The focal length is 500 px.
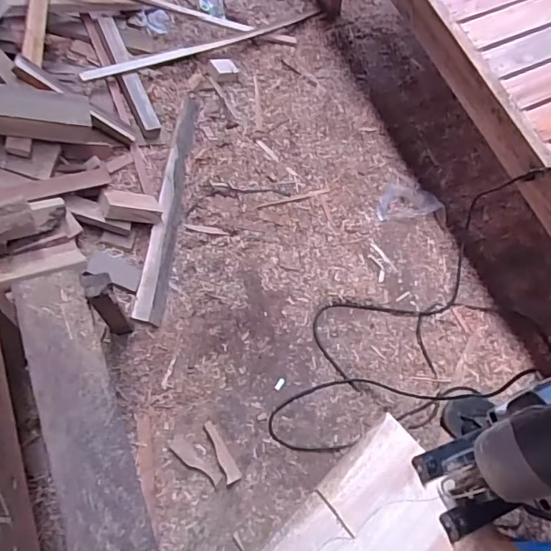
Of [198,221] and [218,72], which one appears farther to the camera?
[218,72]

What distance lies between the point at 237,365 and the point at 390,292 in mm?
409

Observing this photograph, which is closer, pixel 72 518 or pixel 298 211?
pixel 72 518

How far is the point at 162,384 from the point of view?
1.06 m

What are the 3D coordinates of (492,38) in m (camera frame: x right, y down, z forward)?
(0.442, -0.482, 1.026)

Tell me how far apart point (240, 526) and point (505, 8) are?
47.50 inches

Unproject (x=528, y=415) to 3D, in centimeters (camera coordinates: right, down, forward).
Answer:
(16.1, 8.9, 32.2)

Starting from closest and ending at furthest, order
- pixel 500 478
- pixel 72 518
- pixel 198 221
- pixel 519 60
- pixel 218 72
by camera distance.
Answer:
pixel 500 478
pixel 72 518
pixel 519 60
pixel 198 221
pixel 218 72

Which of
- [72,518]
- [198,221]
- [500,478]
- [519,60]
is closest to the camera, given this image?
[500,478]

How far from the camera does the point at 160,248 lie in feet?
3.70

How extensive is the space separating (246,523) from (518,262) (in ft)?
2.92

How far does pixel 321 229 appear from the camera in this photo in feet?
4.16

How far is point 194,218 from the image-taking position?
119.9cm

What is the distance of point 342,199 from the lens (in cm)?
129.9

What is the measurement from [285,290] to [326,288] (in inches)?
3.93

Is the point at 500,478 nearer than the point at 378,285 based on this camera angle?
Yes

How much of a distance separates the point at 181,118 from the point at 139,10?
0.30 metres

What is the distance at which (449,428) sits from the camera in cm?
109.7

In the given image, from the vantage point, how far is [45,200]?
0.95 metres

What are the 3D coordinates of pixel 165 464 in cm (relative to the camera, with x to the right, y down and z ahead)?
(-22.1, 37.9, 101.4)

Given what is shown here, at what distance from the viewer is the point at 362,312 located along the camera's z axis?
3.925 ft

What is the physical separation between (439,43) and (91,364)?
93.1 centimetres

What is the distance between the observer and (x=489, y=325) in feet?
3.91
